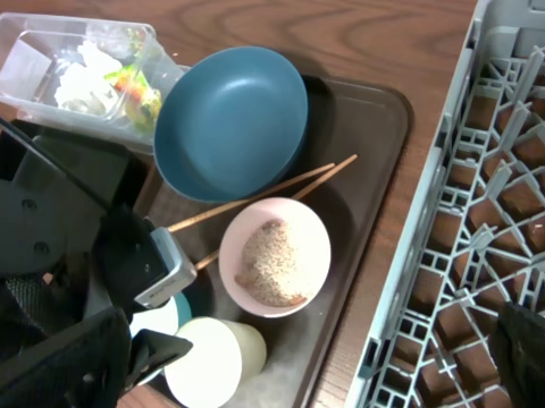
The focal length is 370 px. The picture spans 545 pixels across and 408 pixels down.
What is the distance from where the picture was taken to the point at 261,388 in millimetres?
387

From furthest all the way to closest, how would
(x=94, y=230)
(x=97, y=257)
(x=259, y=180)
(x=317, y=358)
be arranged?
1. (x=94, y=230)
2. (x=259, y=180)
3. (x=317, y=358)
4. (x=97, y=257)

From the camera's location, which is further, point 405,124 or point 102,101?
point 102,101

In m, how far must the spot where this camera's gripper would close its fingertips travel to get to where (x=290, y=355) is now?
0.315

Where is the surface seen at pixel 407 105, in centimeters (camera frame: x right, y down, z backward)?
(15.4, -11.3, -41.0)

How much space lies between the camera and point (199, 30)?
1.868 feet

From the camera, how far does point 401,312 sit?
320mm

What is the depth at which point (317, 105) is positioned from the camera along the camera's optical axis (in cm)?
45.4

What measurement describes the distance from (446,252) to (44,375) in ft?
1.144

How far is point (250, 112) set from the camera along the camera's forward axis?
0.483 meters

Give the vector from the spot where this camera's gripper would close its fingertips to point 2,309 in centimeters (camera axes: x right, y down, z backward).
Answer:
(-14.8, 2.1, -10.9)

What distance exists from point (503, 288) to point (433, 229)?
8.2 cm

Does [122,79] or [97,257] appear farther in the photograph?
[122,79]

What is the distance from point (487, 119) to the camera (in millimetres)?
365

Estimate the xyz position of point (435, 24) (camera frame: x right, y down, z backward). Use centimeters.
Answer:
(19.5, -21.6, -42.4)

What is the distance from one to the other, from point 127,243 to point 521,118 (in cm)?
32.0

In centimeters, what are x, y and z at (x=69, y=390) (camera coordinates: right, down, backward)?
(-4.1, 3.8, -7.9)

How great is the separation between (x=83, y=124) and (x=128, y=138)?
0.209 ft

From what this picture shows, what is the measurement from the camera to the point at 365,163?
409 mm

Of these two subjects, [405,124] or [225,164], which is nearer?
[405,124]

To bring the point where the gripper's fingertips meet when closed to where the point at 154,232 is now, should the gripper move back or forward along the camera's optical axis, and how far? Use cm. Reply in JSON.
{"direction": "forward", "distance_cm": 16.9}

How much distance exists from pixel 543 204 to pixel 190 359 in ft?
1.155

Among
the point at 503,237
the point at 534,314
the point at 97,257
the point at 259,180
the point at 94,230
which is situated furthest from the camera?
the point at 94,230

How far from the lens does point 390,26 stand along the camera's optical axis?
0.446 meters

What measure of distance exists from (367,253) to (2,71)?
61.7cm

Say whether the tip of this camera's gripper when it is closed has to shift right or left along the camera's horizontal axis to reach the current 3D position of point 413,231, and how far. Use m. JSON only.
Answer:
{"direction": "right", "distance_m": 0.101}

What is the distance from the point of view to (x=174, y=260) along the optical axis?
0.833 ft
